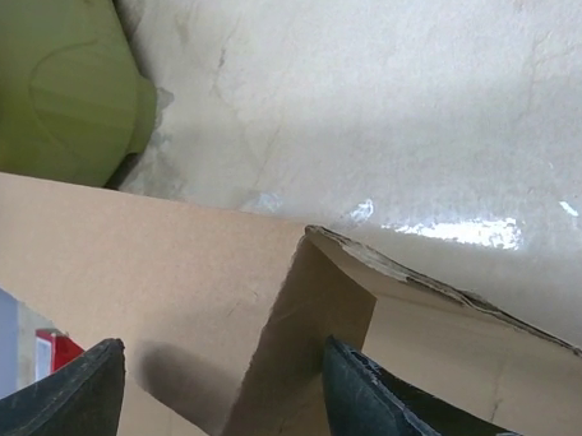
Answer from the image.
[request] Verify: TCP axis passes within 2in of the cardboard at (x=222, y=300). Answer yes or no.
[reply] Yes.
